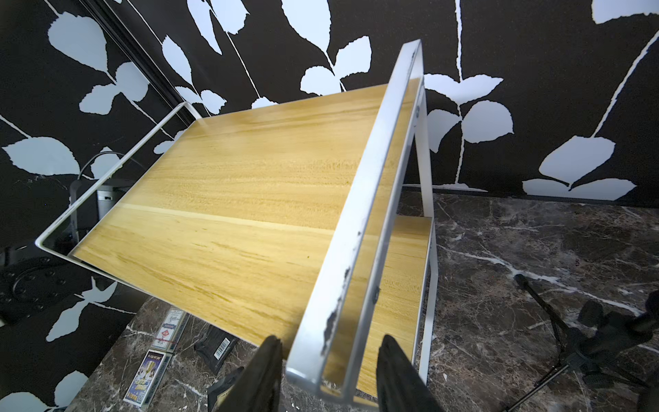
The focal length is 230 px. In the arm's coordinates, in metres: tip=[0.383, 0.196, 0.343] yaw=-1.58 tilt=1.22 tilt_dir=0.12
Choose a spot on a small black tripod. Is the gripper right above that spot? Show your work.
Small black tripod: pixel (587, 354)
Going straight down, the gripper lands at: (327, 343)
Error right in the picture ≈ 0.200 m
Error up in the picture ≈ 0.034 m, ignoring height (the point only appears below the landing spot because of the viewpoint)
Picture right, in the arm's axes = (cos(yaw), sin(yaw)) = (cos(-1.58), sin(-1.58)) = (-0.009, -1.000)
Picture up, in the arm's axes = (-sin(yaw), cos(yaw)) = (1.000, -0.009)
Move = error right * picture right + error up * picture up = 0.200 * (-0.009, -1.000) + 0.034 * (1.000, -0.009) = (0.032, -0.200) m
New position = tip + move = (0.383, 0.196) + (0.032, -0.200) = (0.415, -0.004) m
Length of the move = sqrt(0.032^2 + (-0.200)^2) = 0.203 m
Lined up (within 0.02 m)? 0.203 >= 0.02, so no
